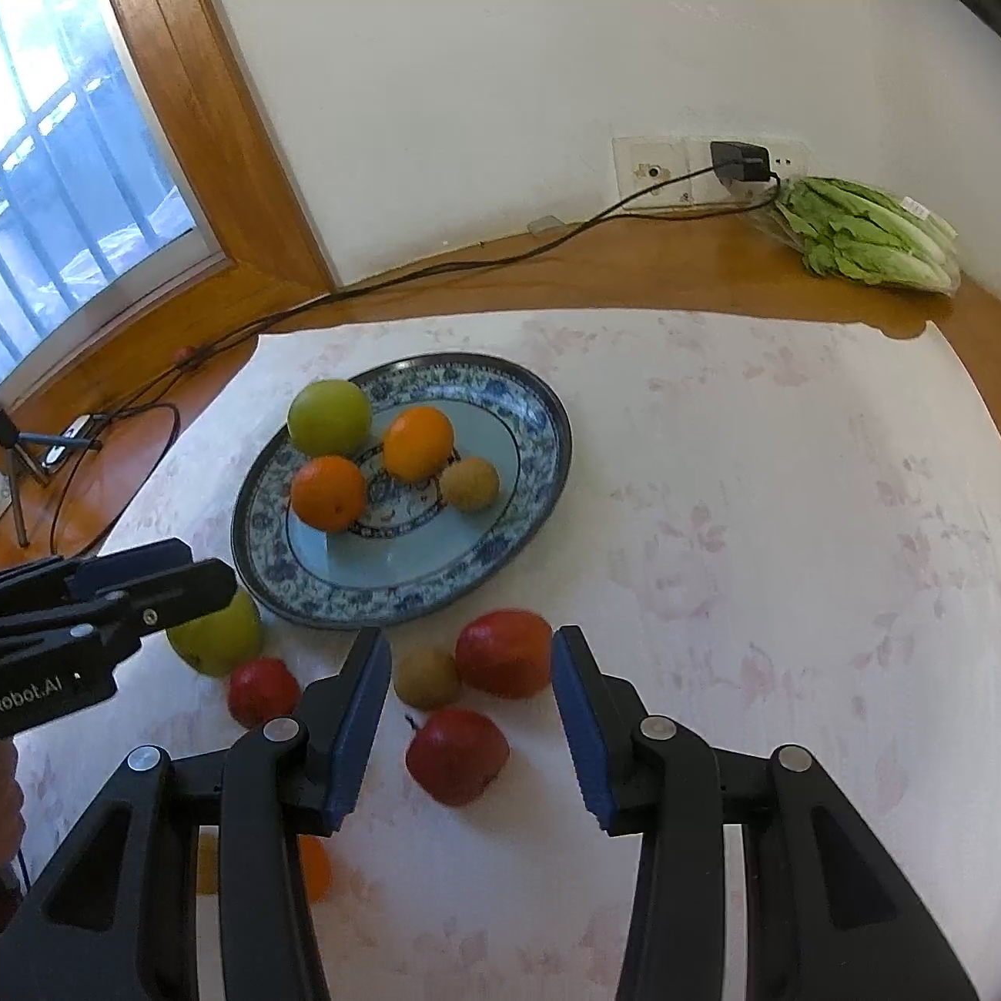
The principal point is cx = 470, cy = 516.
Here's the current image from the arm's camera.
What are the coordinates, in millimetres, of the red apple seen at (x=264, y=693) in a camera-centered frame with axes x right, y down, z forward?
-77, 65, 155
